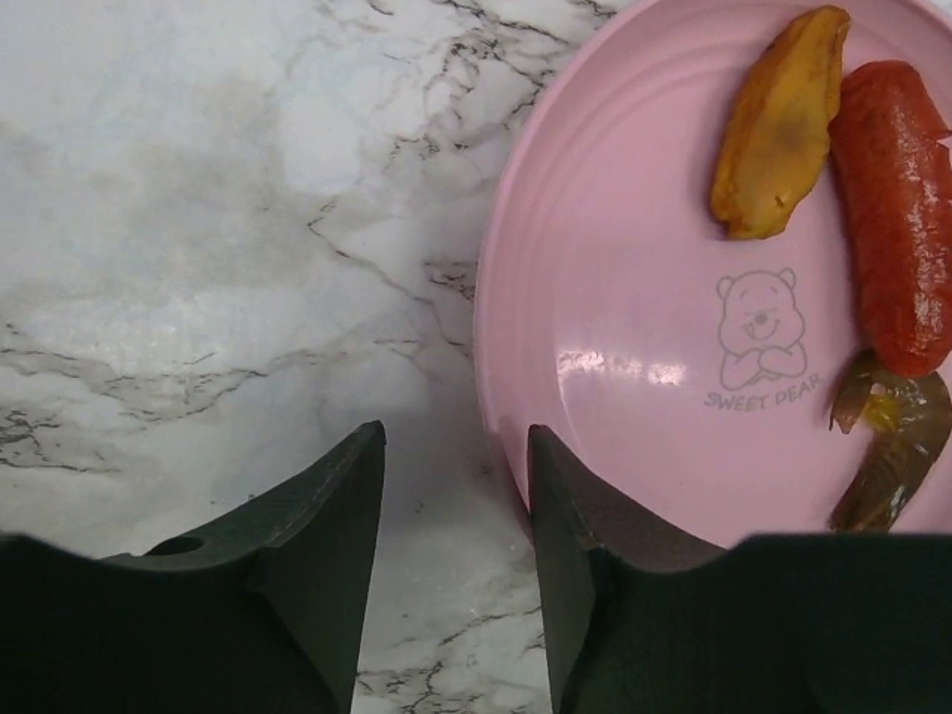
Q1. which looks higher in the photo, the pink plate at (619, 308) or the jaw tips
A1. The pink plate at (619, 308) is higher in the photo.

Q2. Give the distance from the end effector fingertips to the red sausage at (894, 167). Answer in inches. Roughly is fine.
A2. Estimated at 6 in.

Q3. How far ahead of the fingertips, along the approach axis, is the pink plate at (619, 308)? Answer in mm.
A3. 41 mm more.

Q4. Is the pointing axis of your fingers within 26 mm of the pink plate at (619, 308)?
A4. No.

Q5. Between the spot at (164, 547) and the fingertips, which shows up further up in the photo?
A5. In the photo, the fingertips appear further up.

